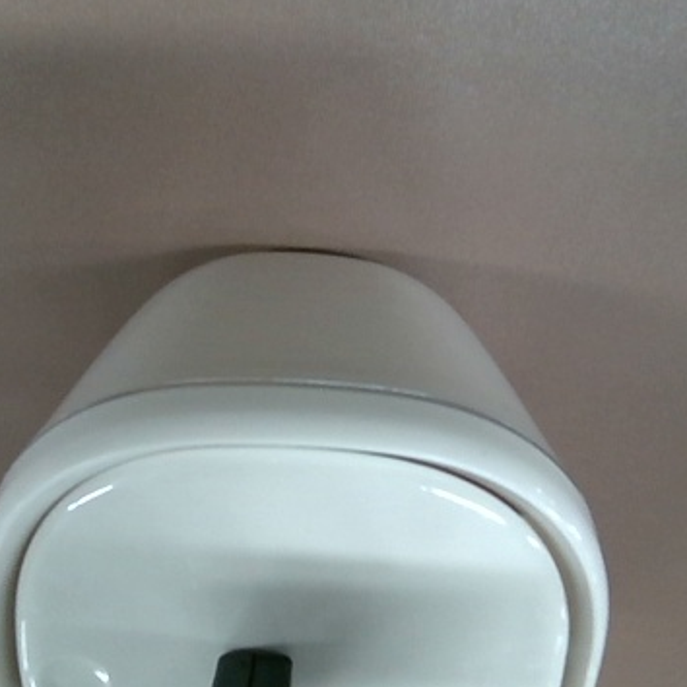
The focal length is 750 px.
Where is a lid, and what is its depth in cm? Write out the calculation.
Position in the image: (412, 598)
Opposite edges: (16, 609), (567, 625)
Span in pixels = √((567 - 16)² + (625 - 609)²) = 551 px
True span ≈ 10.9 cm
Distance from the camera = focal length · true span / span in pixels = 750 · 10.9 / 551 = 14.8 cm
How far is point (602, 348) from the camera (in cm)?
26.7
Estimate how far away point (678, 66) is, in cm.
22.5
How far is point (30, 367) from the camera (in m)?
0.273
